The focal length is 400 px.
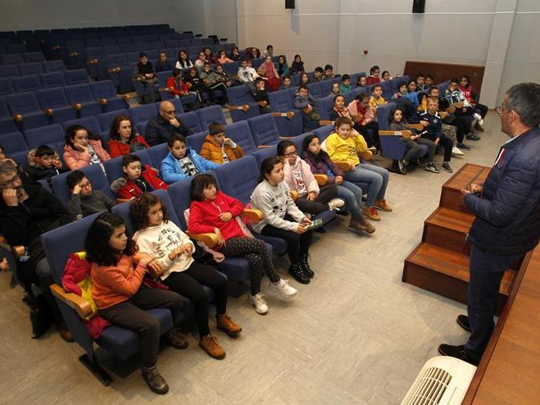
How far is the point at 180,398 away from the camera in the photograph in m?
2.07

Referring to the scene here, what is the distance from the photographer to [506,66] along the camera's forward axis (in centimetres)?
779

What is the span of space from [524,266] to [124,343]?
2.34 m

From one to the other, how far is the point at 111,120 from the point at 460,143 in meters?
4.90

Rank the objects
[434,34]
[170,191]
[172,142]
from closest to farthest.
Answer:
[170,191] < [172,142] < [434,34]

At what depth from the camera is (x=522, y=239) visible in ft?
6.01

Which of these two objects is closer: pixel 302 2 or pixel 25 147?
pixel 25 147

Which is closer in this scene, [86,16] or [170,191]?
[170,191]

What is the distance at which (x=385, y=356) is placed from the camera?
231cm

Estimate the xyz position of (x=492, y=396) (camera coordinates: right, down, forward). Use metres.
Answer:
(0.90, 0.78, 1.58)

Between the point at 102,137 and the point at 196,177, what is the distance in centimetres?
185

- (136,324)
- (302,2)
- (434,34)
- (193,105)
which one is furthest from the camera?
(302,2)

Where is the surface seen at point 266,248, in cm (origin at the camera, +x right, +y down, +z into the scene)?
(-2, 31, 262)

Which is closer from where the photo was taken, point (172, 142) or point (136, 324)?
point (136, 324)

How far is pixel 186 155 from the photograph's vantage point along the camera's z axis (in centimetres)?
358

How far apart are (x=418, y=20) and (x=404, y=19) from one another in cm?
33

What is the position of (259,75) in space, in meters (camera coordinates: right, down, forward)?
(-0.20, -2.37, 7.41)

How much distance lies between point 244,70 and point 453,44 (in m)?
4.46

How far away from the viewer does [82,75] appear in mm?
6595

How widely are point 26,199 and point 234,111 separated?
3547 millimetres

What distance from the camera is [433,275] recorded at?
2.83 meters

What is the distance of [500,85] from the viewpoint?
26.1 ft

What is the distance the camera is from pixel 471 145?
6.03 metres
